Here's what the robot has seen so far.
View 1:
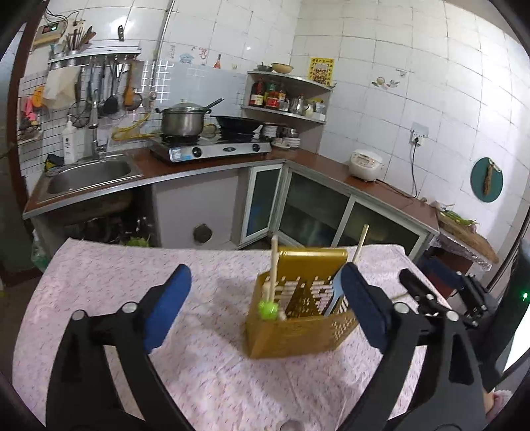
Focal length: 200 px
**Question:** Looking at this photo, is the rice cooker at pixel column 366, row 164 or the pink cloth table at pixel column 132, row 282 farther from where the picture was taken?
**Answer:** rice cooker

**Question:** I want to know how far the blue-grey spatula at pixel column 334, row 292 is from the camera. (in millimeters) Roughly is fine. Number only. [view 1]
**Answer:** 286

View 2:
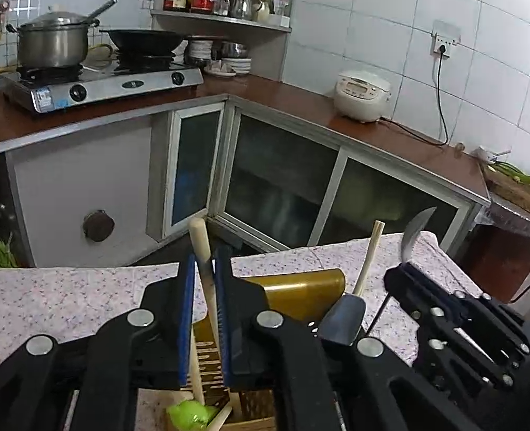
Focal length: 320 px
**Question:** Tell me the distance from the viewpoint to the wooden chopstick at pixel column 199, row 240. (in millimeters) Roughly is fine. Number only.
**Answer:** 126

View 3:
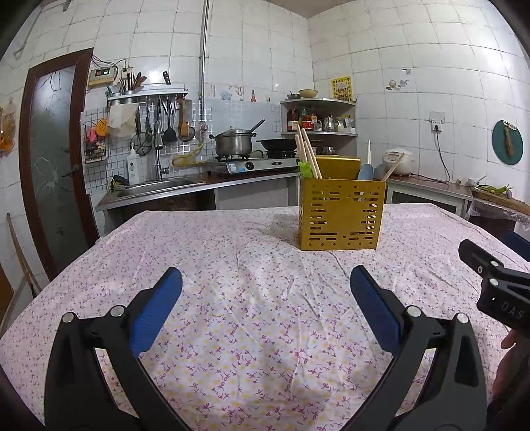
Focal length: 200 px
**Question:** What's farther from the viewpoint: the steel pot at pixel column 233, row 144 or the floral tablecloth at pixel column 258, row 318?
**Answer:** steel pot

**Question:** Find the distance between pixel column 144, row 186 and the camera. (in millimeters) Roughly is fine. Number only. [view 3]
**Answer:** 1067

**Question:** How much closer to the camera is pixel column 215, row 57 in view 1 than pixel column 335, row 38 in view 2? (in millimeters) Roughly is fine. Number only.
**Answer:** 316

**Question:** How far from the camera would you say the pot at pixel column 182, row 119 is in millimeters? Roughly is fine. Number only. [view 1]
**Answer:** 918

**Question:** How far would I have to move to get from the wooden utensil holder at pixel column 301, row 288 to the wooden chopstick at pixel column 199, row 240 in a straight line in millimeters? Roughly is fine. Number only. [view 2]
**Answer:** 125

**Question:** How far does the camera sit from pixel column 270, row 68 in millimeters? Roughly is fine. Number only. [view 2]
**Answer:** 1751

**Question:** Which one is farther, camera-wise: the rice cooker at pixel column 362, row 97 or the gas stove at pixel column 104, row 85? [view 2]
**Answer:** rice cooker

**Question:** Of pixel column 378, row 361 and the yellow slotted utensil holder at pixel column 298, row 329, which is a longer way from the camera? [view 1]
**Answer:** pixel column 378, row 361

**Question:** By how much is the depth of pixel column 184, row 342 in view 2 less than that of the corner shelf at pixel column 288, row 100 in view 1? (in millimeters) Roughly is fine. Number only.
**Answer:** 1519

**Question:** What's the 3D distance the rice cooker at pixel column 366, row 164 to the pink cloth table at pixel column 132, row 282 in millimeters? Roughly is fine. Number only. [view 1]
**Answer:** 1380

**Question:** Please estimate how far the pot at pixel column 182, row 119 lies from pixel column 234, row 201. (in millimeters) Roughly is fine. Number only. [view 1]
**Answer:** 610

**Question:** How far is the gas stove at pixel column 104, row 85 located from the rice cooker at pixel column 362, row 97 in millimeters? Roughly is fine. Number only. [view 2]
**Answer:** 973

